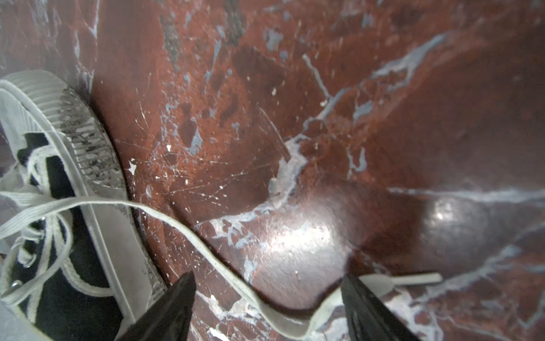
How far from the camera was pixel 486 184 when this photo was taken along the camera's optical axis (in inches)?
2.65

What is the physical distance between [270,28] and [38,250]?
0.201 meters

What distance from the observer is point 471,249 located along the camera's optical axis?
0.244 ft

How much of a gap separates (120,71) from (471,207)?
0.662ft

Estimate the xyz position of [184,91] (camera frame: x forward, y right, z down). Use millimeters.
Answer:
(113, -48, -44)

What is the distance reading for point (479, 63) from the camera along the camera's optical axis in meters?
0.060

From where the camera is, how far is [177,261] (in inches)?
6.63

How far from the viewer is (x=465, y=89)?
0.207 ft

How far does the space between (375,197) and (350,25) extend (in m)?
0.065

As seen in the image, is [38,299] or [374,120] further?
[38,299]

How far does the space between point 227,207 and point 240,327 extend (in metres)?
0.102

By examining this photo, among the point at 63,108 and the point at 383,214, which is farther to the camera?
the point at 63,108

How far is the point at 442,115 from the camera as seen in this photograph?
0.220 feet

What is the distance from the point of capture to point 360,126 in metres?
0.079

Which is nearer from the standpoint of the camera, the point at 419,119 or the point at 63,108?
the point at 419,119

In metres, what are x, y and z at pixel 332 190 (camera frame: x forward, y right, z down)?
(0.092, 0.032, 0.008)

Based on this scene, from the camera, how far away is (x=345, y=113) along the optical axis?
80 mm
